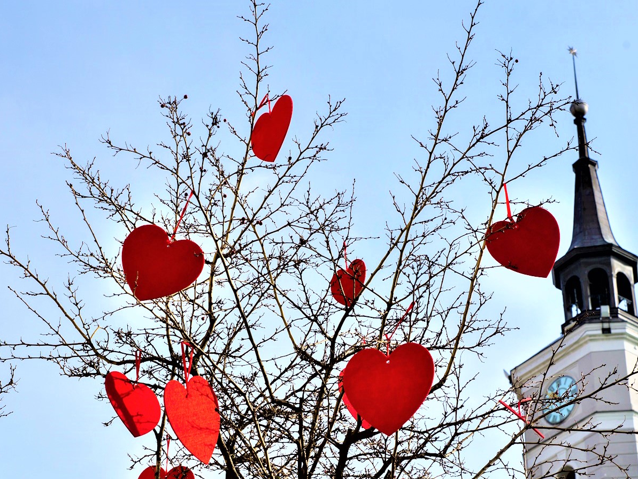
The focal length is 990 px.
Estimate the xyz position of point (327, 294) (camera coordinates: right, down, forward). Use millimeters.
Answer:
(30, 205, 3721)

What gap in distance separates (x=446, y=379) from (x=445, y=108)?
1.00 m

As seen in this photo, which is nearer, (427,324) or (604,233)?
(427,324)

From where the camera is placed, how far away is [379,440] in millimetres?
3600

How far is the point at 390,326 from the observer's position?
3621mm

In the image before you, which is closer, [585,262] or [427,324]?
[427,324]

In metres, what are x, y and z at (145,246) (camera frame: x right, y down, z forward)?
(-0.61, 0.02, 3.44)

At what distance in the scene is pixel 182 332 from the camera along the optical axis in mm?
3466

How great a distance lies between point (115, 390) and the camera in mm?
3509

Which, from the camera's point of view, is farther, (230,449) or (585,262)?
(585,262)

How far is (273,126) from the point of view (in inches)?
146

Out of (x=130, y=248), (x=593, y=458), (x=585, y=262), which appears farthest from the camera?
(x=585, y=262)

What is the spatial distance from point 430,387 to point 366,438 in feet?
1.39

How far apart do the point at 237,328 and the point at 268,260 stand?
0.29 meters

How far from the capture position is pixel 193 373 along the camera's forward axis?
3.52 m

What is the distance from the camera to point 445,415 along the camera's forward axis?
358 centimetres

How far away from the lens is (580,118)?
1212 inches

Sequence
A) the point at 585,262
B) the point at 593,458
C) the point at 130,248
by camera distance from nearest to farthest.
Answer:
the point at 130,248
the point at 593,458
the point at 585,262

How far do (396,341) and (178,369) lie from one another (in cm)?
81

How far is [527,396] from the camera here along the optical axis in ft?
12.4

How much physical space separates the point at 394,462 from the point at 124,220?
1362 mm

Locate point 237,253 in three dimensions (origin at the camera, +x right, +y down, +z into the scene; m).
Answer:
(-0.30, 0.05, 3.68)

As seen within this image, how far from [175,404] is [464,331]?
111cm
